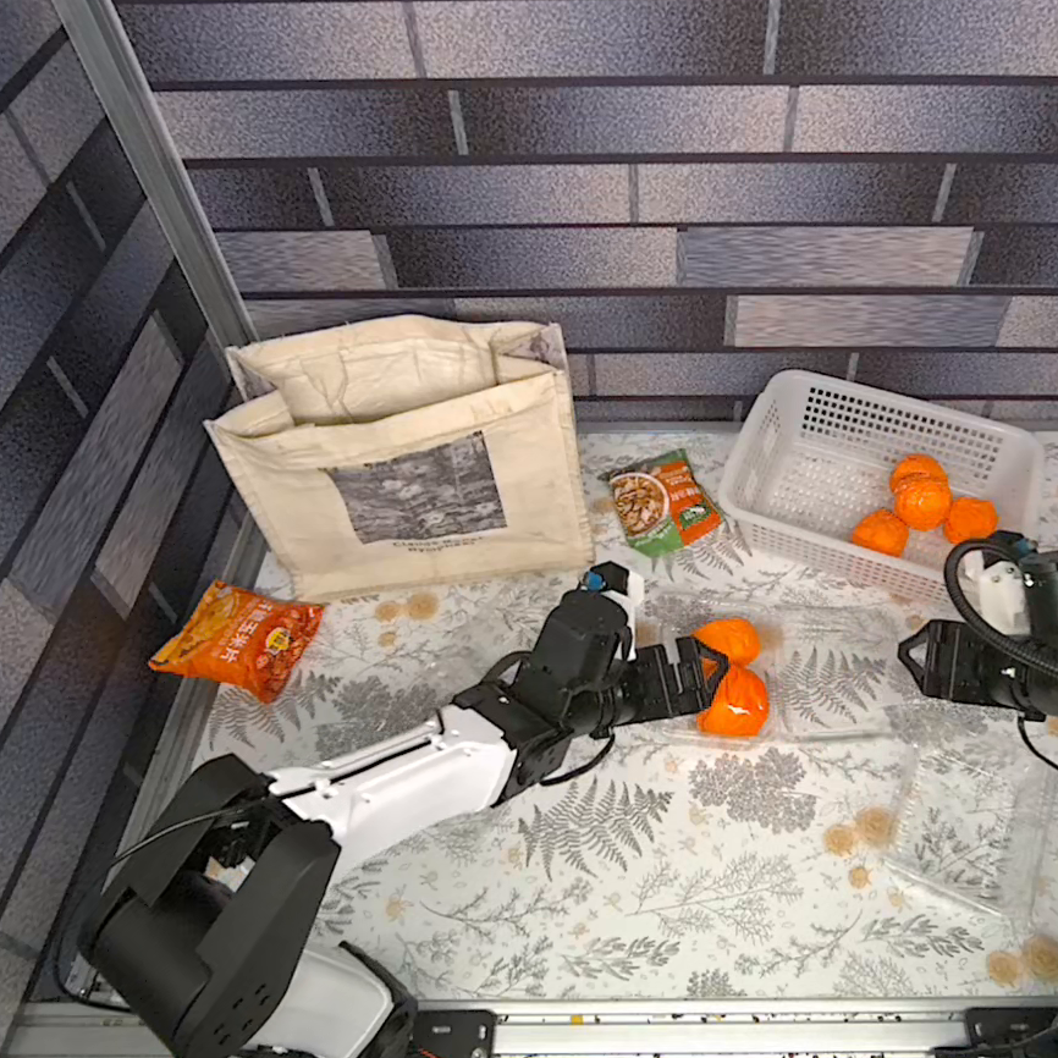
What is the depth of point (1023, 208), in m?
1.03
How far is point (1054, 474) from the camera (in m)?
1.19
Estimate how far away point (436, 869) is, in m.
0.86
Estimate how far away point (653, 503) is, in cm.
113.1
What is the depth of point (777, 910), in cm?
83.6
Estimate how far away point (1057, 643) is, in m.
0.62
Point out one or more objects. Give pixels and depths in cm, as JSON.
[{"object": "white plastic mesh basket", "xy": [811, 458], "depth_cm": 119.3}, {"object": "green red snack packet", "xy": [661, 503], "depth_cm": 112.5}, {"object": "cream canvas Monet tote bag", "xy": [375, 453], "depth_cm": 87.2}]
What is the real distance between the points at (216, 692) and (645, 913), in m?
0.54
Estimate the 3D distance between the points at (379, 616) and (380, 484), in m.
0.20
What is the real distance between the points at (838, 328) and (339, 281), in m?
0.64
